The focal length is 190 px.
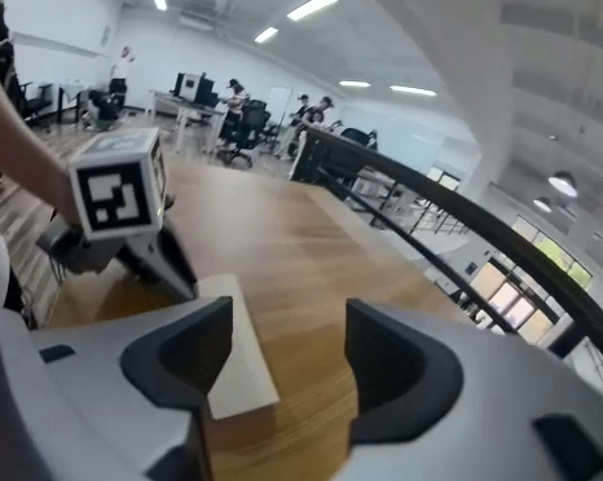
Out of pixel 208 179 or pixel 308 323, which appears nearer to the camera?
pixel 308 323

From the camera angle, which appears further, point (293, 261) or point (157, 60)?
point (157, 60)

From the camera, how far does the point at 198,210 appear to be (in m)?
0.384

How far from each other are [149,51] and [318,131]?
5.579 meters

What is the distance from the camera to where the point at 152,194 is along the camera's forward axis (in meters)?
0.111

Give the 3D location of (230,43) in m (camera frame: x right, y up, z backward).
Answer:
(-1.822, 5.263, -3.393)

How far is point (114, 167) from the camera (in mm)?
88

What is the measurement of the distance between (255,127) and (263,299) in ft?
10.185

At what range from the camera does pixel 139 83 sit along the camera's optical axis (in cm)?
283.8

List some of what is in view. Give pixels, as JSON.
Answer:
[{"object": "case", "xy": [232, 366]}]

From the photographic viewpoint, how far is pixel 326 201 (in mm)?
774

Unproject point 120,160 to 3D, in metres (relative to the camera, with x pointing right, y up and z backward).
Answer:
(-0.117, 0.047, -0.089)

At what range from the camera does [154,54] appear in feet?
8.611

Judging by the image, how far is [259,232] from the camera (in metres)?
0.418

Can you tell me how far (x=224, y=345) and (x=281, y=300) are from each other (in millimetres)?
212

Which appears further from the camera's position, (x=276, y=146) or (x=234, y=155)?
(x=276, y=146)

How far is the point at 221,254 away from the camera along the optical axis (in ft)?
1.046

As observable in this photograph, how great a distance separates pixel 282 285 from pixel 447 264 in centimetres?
63.1
